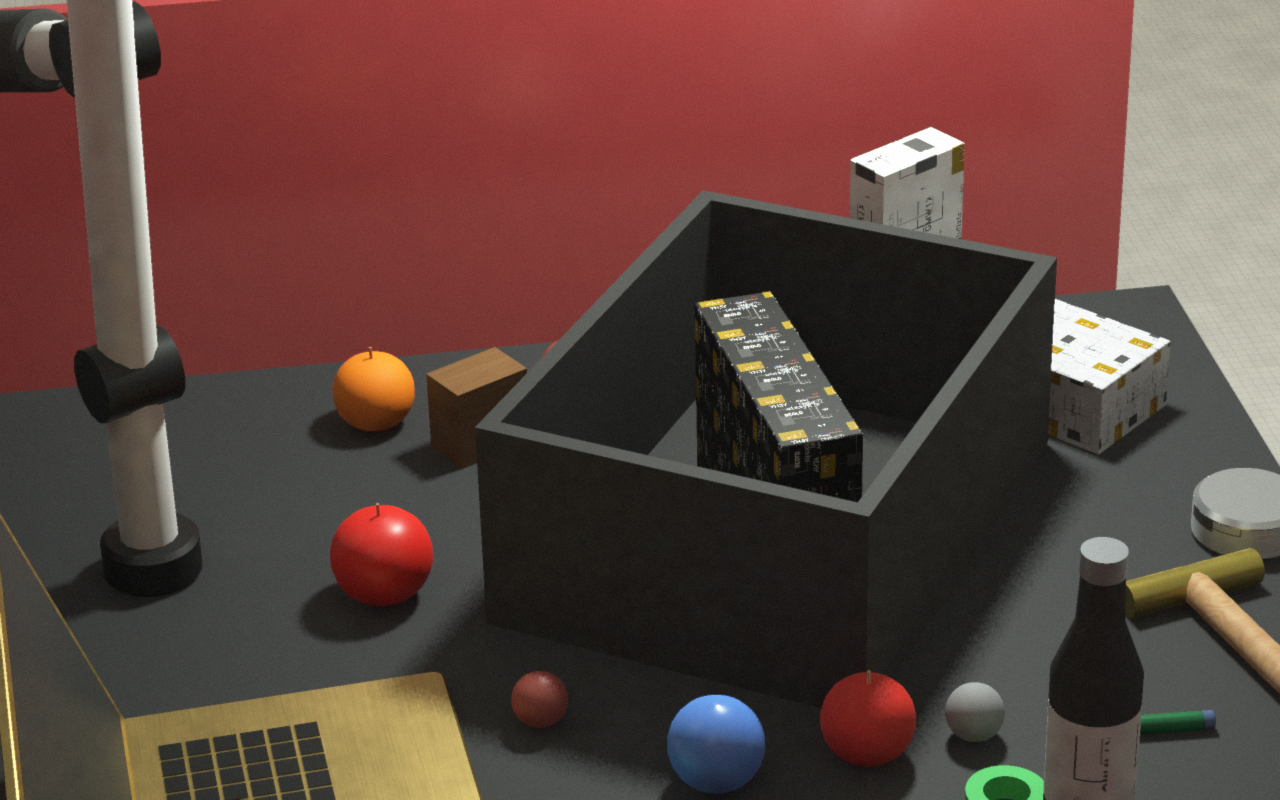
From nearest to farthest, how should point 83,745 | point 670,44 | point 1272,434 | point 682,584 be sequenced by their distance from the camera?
point 83,745, point 682,584, point 670,44, point 1272,434

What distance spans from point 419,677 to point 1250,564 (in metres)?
0.619

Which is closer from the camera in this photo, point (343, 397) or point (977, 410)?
point (977, 410)

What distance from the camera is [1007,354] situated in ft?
7.774

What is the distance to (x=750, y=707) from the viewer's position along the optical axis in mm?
2237

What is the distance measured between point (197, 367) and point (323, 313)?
0.411 feet

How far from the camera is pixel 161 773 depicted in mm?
2166

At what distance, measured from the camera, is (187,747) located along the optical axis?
2190mm

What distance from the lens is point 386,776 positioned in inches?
84.96

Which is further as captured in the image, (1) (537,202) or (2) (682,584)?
(1) (537,202)

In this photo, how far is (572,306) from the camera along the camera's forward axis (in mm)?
2890

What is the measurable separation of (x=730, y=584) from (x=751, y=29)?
2.371 ft

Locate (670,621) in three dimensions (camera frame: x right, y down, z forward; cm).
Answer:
(2.2, 15.8, 225.5)

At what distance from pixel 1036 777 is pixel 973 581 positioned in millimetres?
265

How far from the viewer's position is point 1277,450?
3.661 meters

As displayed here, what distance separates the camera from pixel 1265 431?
12.132 feet

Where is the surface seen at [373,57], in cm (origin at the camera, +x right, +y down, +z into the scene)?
(-23.1, -29.7, 273.5)
